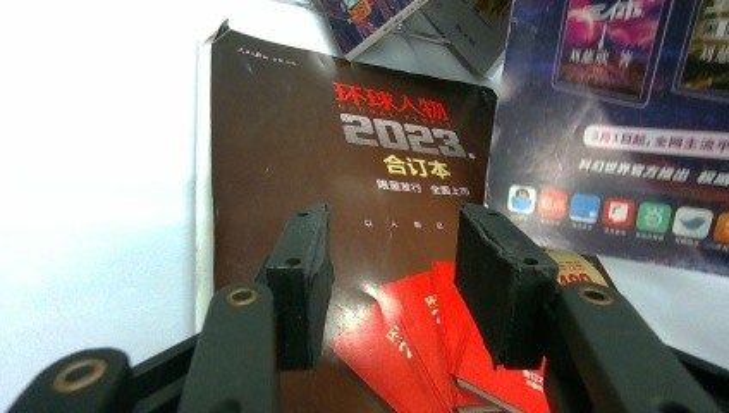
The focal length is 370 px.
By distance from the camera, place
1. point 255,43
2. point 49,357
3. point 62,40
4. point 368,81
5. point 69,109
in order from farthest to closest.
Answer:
1. point 368,81
2. point 255,43
3. point 62,40
4. point 69,109
5. point 49,357

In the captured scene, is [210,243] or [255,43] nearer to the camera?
[210,243]

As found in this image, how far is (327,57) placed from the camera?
0.781ft

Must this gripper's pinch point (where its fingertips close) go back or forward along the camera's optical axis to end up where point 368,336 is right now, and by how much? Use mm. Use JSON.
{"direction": "forward", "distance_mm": 22}

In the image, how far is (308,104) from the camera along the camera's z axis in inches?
7.96

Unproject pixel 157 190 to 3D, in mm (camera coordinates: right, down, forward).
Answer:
(-81, -7, 145)

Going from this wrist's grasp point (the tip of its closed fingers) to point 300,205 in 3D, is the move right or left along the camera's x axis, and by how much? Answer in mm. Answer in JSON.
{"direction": "left", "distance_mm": 37}

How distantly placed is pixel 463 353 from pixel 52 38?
0.749ft

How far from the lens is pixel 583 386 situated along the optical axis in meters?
0.061

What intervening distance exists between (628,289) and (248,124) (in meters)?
0.230

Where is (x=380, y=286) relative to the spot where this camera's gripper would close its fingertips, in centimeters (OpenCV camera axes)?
(-0.3, 2.5, 3.7)

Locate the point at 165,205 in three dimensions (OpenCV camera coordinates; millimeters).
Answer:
(-76, -1, 143)

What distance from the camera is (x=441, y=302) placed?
157 mm

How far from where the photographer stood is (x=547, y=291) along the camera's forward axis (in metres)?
0.072

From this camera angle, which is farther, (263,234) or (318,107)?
(318,107)

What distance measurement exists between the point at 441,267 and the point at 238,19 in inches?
7.76

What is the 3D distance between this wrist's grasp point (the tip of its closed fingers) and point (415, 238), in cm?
6.2

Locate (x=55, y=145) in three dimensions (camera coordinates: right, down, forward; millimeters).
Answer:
(-117, -23, 141)

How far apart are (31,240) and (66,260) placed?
13mm

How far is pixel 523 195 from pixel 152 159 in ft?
0.572

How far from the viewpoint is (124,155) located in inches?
5.86

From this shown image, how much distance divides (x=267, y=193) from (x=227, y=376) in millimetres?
112

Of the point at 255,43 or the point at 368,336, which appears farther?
the point at 255,43

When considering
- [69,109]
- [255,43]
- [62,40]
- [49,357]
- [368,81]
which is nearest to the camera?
[49,357]

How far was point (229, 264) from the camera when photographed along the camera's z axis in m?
0.131

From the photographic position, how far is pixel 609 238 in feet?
0.573

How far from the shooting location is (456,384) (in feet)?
0.452
